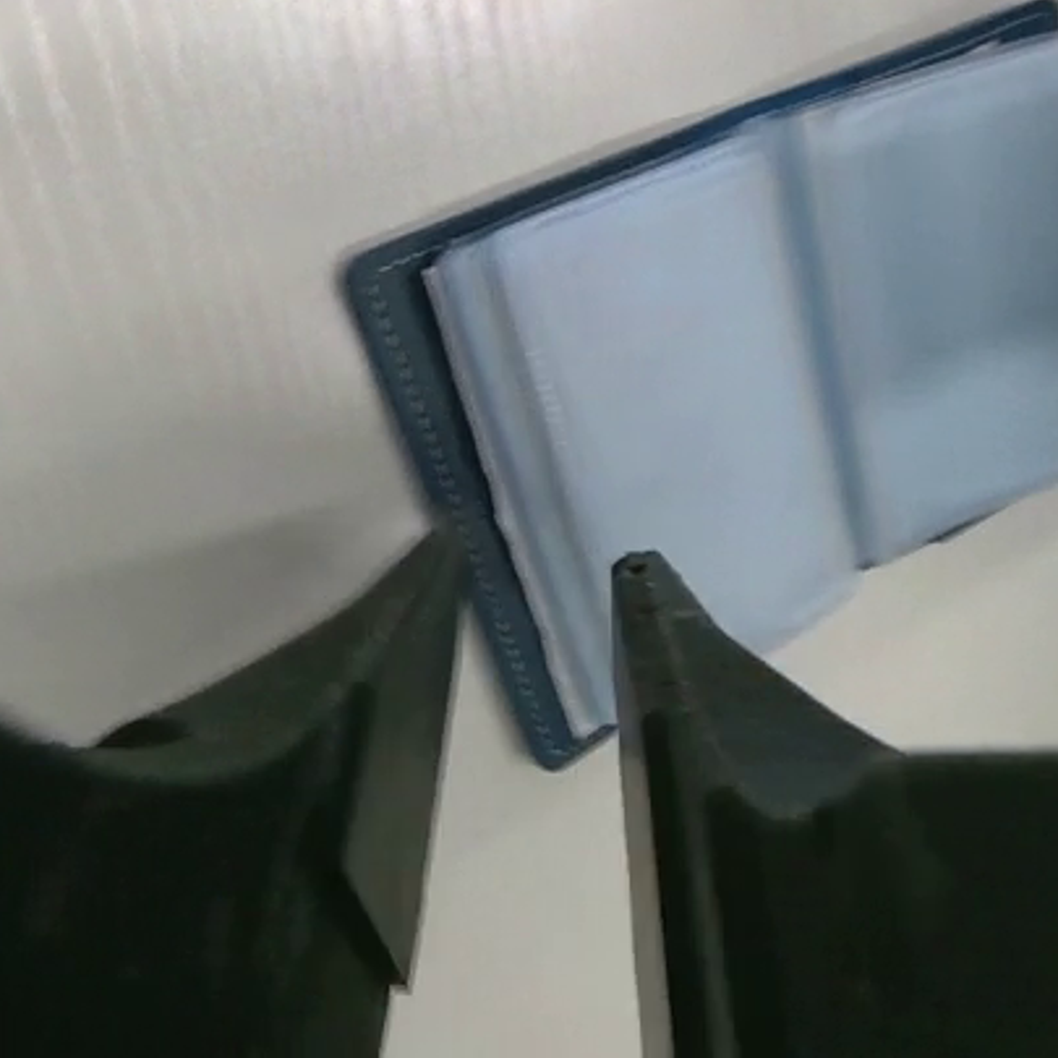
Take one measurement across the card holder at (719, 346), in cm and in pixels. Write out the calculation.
Real size: about 9.8 cm
Opposite edges: (754, 102), (933, 536)
Size in the image = sqrt((933 - 754)^2 + (536 - 102)^2) = 469 px
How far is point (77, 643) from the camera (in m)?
0.151
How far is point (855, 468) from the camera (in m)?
0.206
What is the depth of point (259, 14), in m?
0.143
